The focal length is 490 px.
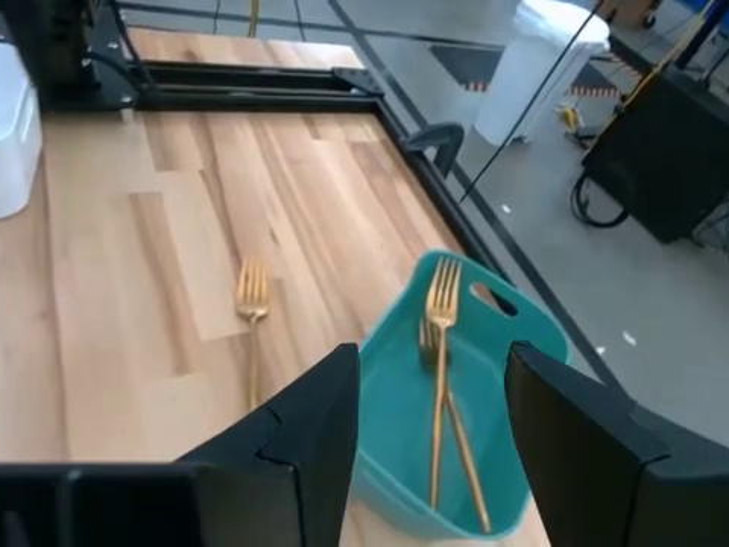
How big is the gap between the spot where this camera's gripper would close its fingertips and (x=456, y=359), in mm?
354

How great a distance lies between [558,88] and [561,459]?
253.4 centimetres

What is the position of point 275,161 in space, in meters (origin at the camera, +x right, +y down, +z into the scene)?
(-0.099, -0.126, 0.564)

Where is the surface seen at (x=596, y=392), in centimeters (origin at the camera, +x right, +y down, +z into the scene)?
(3.8, 2.0, 7.8)

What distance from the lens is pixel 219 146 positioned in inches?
21.87

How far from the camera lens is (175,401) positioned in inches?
14.23

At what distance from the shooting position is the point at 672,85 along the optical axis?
1969 mm

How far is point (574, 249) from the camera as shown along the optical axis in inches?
80.20

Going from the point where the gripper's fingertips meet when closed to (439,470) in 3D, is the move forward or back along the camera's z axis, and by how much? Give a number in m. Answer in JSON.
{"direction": "forward", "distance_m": 0.248}

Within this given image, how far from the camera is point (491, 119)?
2379mm

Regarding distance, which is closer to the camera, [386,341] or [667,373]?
[386,341]

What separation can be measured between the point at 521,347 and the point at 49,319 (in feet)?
1.253

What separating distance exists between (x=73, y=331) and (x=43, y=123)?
25.5 centimetres

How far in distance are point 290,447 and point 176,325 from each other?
366 mm

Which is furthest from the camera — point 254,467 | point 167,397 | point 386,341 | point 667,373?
point 667,373

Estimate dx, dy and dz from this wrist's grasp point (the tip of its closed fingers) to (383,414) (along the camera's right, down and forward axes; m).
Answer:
(-0.001, 0.094, 0.287)

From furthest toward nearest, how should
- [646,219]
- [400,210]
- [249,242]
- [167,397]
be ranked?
1. [646,219]
2. [400,210]
3. [249,242]
4. [167,397]

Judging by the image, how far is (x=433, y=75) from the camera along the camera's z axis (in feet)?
8.964

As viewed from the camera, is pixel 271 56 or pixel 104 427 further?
pixel 271 56

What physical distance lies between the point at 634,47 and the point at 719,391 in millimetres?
3414

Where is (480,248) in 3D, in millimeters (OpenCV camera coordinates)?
(131, -28, 544)

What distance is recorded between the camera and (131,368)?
368mm

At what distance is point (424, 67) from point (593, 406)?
116.07 inches

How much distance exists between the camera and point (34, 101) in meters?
0.441

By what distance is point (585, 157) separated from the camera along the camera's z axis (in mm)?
2341

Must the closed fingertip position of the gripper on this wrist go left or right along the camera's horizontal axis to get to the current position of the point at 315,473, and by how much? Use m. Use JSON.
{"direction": "left", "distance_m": 0.023}

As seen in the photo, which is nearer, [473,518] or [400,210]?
[473,518]
